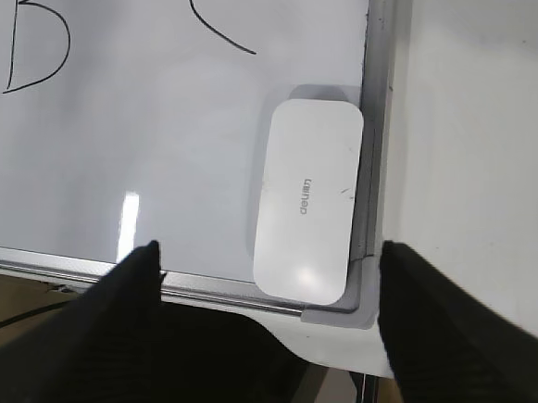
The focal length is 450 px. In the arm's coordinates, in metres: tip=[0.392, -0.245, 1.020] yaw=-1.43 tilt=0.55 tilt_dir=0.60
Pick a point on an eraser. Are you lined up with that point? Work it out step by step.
Eraser: pixel (308, 200)
Going straight down, the gripper lands at: (334, 233)
Error right in the image ≈ -0.016 m
Error up in the image ≈ 0.021 m
Image right, in the arm's axes = (cos(yaw), sin(yaw)) = (cos(-1.43), sin(-1.43)) = (0.140, -0.990)
Image up, in the arm's axes = (-sin(yaw), cos(yaw)) = (0.990, 0.140)
Move = error right × image right + error up × image up = -0.016 × (0.140, -0.990) + 0.021 × (0.990, 0.140) = (0.019, 0.019) m
Target = tip + move = (0.392, -0.245) + (0.019, 0.019) = (0.411, -0.226) m
Length of the move = √(0.019² + 0.019²) = 0.027 m
Lined up (within 0.02 m)? 0.027 ≥ 0.02, so no
